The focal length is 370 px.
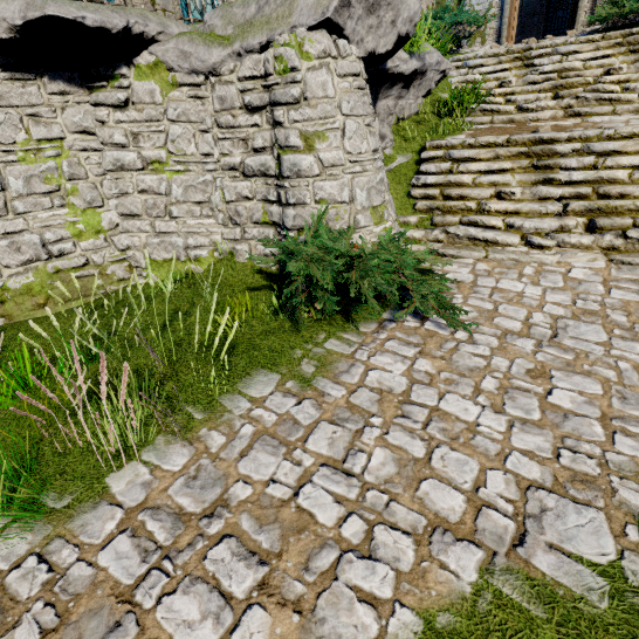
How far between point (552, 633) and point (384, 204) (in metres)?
5.07

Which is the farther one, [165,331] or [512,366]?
[165,331]

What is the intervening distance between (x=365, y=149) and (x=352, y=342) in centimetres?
296

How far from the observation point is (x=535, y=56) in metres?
9.45

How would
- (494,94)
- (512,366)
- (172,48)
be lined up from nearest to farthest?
(512,366) → (172,48) → (494,94)

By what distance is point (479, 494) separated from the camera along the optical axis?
2832 mm

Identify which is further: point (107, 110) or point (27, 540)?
point (107, 110)

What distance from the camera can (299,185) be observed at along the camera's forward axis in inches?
216

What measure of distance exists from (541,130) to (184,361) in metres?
8.12

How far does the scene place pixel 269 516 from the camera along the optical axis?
268 centimetres

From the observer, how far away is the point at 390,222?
5872mm

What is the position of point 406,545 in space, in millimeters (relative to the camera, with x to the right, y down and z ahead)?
(557, 1449, 2512)

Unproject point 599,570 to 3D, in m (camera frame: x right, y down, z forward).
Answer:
(1.69, 1.51, 2.40)

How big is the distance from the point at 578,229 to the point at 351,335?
14.5 feet

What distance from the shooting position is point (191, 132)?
598 cm

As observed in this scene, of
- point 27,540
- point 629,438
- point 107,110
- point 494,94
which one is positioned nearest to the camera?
point 27,540

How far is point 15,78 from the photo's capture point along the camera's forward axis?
17.3ft

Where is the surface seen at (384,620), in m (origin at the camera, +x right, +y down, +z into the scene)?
(0.35, 1.66, 2.17)

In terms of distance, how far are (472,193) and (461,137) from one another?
2168mm

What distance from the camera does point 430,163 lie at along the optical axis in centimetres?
782

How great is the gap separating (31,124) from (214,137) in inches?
109

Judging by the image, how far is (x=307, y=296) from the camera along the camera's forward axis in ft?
15.7

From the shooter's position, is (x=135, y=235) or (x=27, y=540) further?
(x=135, y=235)
